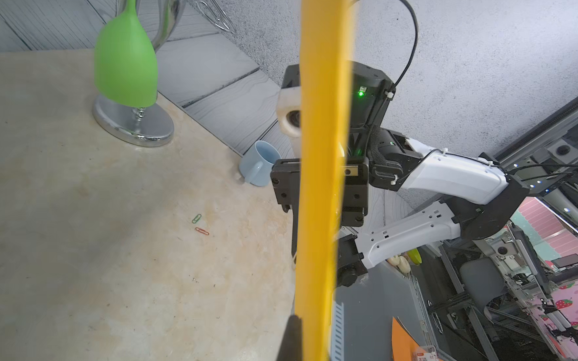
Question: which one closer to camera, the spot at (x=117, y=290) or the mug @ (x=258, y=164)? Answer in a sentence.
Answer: Between the spot at (x=117, y=290) and the mug @ (x=258, y=164), the one closer to the camera is the spot at (x=117, y=290).

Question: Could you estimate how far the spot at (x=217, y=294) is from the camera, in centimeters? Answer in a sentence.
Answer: The spot at (x=217, y=294) lies at roughly 38.1cm from the camera.

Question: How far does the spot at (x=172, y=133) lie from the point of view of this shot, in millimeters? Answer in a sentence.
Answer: The depth of the spot at (x=172, y=133) is 545mm.

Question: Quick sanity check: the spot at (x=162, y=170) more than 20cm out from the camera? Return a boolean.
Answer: True

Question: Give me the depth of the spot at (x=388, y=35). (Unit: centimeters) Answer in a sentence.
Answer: The z-distance from the camera to the spot at (x=388, y=35) is 56.2cm.

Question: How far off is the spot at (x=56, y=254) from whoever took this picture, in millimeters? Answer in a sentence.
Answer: The spot at (x=56, y=254) has a depth from the camera of 293mm.

